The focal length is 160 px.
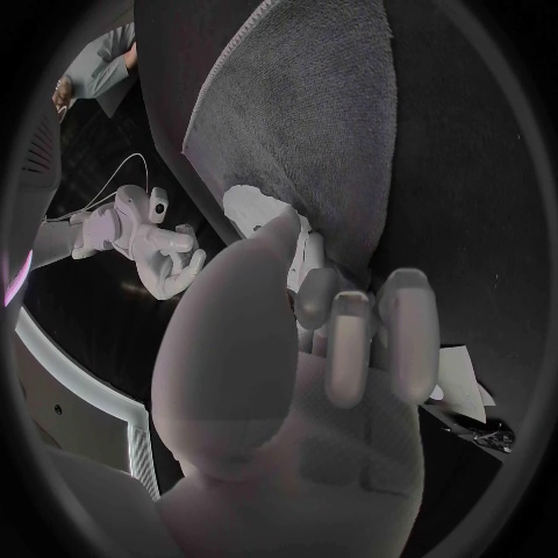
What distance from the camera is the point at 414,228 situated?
0.211ft

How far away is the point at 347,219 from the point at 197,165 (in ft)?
0.88

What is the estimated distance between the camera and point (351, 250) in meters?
0.12

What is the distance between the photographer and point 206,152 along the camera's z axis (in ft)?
0.56

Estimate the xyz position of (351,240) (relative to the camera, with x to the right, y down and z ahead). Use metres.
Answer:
(0.053, -0.024, 0.107)

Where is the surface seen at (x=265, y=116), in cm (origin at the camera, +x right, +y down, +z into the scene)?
(-1.0, -8.6, 8.1)

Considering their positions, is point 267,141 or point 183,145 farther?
point 183,145

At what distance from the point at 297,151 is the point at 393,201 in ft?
0.21

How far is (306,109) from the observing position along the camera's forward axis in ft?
0.20

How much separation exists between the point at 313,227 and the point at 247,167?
0.08m

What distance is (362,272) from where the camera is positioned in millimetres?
123

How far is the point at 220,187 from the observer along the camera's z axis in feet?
0.73

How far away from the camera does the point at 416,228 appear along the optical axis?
0.206ft

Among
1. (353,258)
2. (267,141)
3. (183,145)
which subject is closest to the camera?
(267,141)

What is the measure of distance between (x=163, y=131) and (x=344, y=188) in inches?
15.43

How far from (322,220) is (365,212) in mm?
39

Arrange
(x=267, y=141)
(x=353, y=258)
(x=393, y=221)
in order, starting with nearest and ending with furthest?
(x=393, y=221) → (x=267, y=141) → (x=353, y=258)

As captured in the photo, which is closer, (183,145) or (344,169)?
(344,169)

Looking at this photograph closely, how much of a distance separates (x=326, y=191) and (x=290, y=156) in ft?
0.10

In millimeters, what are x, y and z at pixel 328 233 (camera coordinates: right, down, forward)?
(40, -31, 123)

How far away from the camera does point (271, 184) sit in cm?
13.1

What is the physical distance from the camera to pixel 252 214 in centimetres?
20.4

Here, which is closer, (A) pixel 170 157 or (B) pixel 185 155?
(B) pixel 185 155
